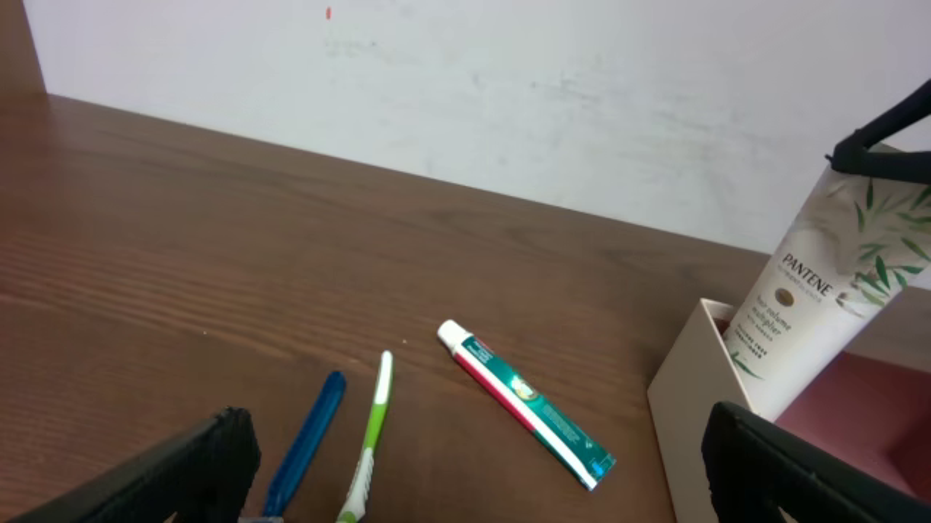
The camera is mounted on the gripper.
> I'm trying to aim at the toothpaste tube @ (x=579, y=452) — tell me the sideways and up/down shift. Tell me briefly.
You'd go 6.7 centimetres right and 15.7 centimetres down.
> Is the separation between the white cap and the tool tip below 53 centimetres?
Yes
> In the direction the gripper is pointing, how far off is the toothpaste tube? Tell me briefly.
13.6 centimetres along the approach axis.
